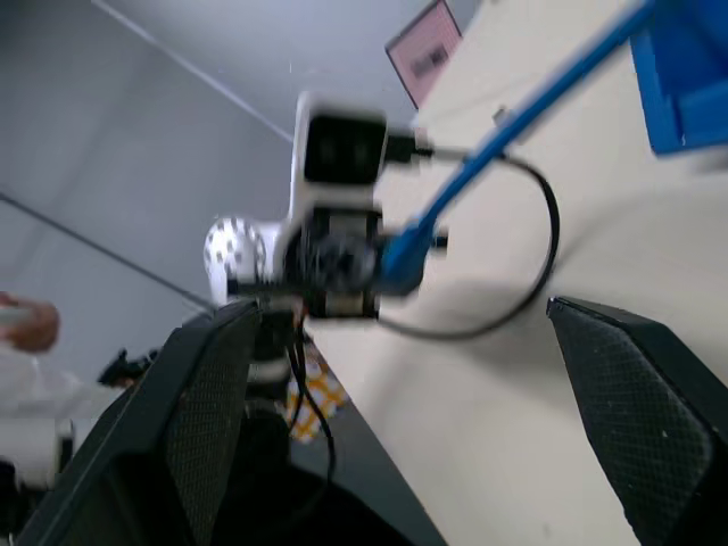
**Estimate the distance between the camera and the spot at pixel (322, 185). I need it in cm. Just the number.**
22.8

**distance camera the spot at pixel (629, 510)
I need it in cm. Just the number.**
7.2

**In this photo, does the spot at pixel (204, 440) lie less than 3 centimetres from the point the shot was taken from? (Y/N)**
N

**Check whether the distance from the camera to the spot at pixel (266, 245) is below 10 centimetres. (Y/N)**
N

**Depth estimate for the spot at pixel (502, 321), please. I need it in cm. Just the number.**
30.8

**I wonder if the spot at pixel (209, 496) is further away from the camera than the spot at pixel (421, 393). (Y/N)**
N

